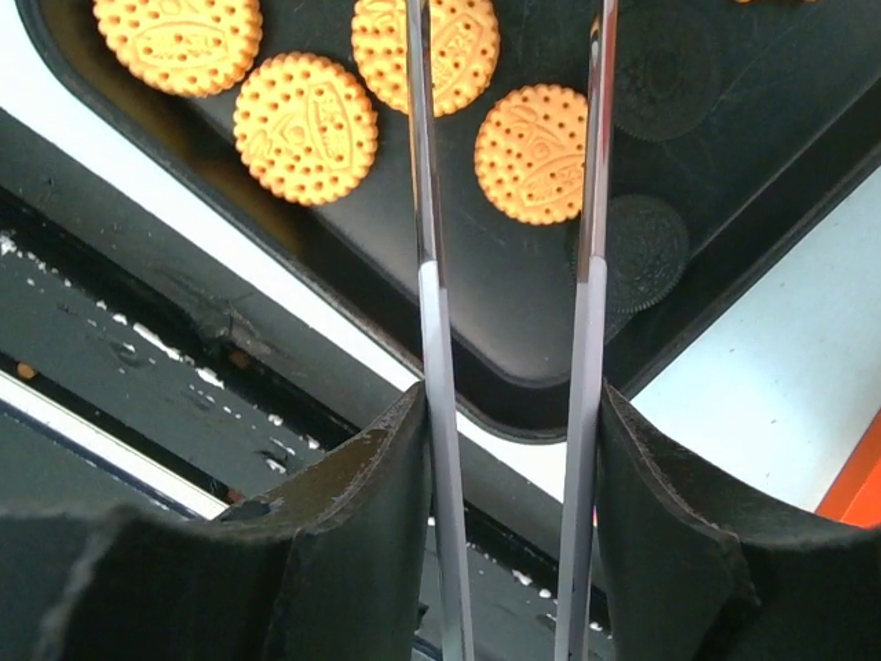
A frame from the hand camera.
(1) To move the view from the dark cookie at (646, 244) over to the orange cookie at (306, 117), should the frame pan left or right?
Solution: left
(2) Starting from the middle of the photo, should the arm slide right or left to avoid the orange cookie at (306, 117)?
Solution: right
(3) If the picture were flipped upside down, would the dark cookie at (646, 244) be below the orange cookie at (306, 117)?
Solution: no
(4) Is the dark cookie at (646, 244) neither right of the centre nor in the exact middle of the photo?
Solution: no
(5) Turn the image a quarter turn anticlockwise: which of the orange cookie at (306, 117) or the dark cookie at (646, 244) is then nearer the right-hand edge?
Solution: the dark cookie
